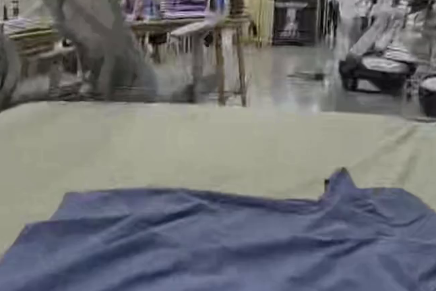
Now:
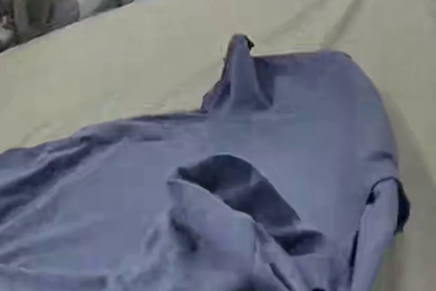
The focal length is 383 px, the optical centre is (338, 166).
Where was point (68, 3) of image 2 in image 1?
[148, 81]
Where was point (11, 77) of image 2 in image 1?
[97, 130]
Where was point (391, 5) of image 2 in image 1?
out of view
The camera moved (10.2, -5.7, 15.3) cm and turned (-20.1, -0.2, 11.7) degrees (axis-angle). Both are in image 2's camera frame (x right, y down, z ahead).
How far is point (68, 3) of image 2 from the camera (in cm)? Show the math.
Match in image 1: (148, 81)
Lens distortion: too large to triangulate
Estimated depth: about 101.5 cm
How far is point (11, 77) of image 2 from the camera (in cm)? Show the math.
Match in image 1: (97, 130)
Lens distortion: too large to triangulate
Estimated depth: about 70.0 cm
